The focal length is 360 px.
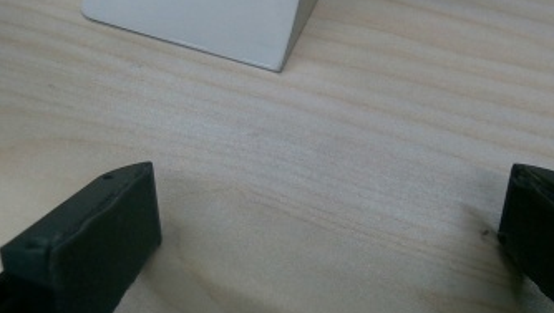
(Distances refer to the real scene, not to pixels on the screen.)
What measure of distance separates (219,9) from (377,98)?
68 mm

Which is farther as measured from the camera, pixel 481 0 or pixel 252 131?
pixel 481 0

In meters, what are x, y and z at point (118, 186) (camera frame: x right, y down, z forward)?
(-0.030, 0.006, 0.069)

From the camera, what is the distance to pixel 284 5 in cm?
13.2

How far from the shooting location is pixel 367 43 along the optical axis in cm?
13.1

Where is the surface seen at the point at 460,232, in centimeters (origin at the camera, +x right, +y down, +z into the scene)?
(5.2, 2.1, 9.8)

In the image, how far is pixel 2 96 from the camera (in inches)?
4.95

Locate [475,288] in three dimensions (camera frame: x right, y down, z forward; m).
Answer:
(0.052, 0.035, 0.092)

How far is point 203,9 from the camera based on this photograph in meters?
0.136

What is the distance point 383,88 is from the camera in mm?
121

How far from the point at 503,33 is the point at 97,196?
0.145 m

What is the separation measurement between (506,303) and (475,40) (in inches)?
3.62

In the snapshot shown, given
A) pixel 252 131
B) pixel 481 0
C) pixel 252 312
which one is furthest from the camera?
pixel 481 0

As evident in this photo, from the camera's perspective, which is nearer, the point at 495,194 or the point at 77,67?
the point at 495,194

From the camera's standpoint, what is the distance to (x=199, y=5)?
137mm

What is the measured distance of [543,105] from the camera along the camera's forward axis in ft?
0.380

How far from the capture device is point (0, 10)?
0.145m

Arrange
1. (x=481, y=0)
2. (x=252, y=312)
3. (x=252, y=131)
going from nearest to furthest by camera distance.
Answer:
(x=252, y=312) → (x=252, y=131) → (x=481, y=0)

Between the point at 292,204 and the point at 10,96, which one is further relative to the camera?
the point at 10,96

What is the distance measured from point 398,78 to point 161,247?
93mm

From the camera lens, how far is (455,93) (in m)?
0.119

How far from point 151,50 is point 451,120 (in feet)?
0.353

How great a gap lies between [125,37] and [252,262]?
97mm
